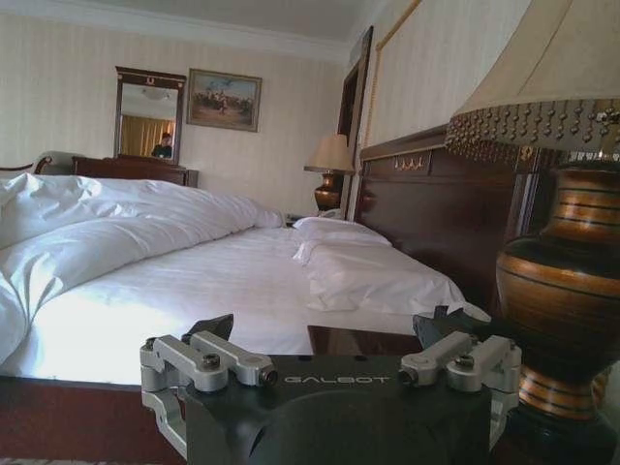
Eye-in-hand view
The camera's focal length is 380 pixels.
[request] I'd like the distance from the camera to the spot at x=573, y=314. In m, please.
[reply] 0.46 m
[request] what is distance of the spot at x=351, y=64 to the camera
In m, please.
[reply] 4.02 m
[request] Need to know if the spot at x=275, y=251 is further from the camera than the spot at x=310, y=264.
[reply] Yes
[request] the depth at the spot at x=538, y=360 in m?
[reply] 0.52 m
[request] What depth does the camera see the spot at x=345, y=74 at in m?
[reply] 4.24 m
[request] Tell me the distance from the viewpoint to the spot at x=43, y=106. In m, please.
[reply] 4.07 m
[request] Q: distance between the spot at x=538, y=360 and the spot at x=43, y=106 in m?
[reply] 5.01 m
